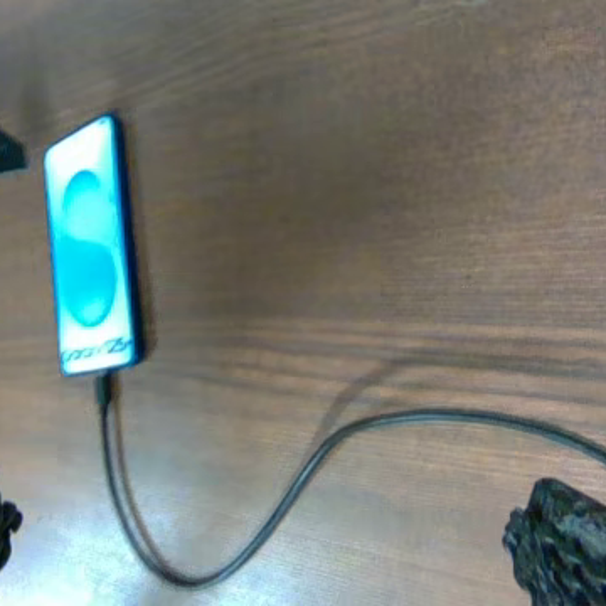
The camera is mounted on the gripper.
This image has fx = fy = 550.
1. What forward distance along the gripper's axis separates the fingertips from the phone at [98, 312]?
9.2 inches
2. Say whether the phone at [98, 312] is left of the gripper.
Yes
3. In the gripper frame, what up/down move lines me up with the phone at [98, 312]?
3.0 inches down
